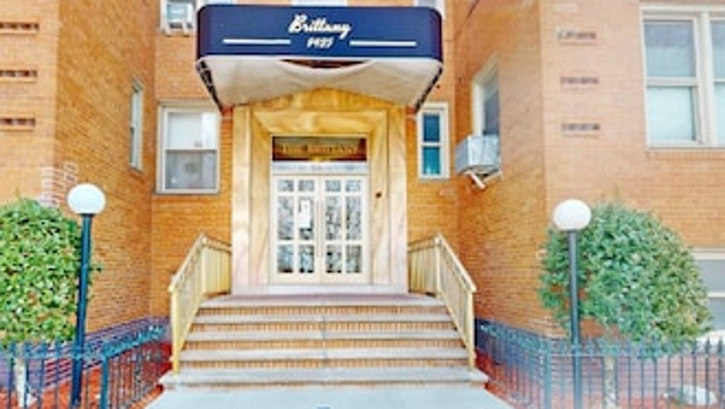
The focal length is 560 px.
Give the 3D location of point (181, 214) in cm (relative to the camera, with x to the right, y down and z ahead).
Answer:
(-365, 21, 1115)

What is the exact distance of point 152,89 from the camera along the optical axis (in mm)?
11296

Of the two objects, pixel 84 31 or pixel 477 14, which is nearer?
pixel 84 31

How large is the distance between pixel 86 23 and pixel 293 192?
16.9ft

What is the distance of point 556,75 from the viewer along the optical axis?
302 inches

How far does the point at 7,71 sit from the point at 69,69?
0.73 meters

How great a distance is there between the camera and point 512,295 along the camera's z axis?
8496 millimetres

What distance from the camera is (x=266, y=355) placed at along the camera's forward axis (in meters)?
7.48

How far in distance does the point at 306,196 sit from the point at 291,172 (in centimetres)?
61

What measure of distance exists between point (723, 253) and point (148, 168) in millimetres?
9612

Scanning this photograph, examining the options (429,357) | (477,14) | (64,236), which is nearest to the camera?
(64,236)

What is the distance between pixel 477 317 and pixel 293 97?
551cm

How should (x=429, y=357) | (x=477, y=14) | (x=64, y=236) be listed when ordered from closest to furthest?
(x=64, y=236) < (x=429, y=357) < (x=477, y=14)

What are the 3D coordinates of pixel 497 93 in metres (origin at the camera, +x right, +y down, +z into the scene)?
(2.29, -1.89, 9.88)

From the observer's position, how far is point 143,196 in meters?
10.6

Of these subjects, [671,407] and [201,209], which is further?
[201,209]

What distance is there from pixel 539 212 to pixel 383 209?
441cm

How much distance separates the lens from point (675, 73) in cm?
810

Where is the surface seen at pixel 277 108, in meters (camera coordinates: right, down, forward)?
(-1.72, -1.90, 11.33)

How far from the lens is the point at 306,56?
27.9ft

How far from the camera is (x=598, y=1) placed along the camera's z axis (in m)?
7.82

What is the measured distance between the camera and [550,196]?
24.5 feet

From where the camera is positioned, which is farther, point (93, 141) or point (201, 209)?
point (201, 209)
